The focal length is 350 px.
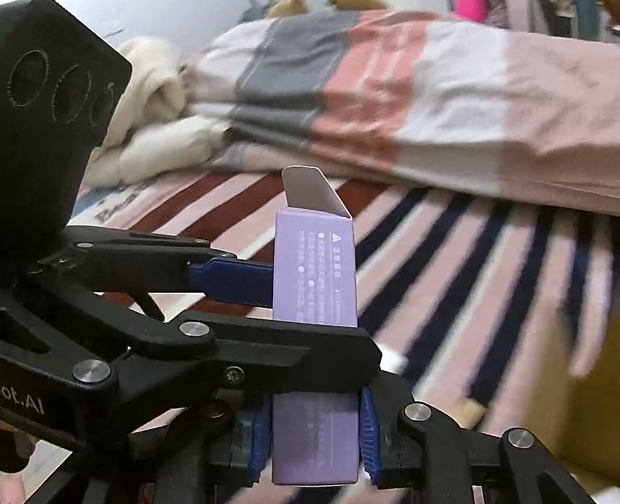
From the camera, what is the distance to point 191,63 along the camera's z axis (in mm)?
712

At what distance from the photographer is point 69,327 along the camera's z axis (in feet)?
0.206

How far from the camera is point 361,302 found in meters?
0.380

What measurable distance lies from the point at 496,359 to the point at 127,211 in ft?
2.230

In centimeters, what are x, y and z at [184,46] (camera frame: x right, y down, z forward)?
(-88.7, -146.4, 205.3)

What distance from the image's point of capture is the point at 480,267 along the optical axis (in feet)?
1.281

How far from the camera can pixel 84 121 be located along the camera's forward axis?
9.2 centimetres

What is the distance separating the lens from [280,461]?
0.084 meters

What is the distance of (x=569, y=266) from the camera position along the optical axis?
0.359 metres

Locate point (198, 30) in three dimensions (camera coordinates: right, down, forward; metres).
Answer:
(-0.809, -1.614, 2.073)

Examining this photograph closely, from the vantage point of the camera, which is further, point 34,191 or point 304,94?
point 304,94

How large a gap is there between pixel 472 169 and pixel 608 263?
9.59 inches

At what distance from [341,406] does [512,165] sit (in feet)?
1.477

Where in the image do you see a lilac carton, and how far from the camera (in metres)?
(315, 266), 0.111 metres

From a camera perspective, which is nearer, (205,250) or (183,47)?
(205,250)

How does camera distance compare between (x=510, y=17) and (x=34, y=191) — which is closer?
(x=34, y=191)

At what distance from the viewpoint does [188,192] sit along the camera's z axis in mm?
643

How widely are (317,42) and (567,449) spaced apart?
740 millimetres
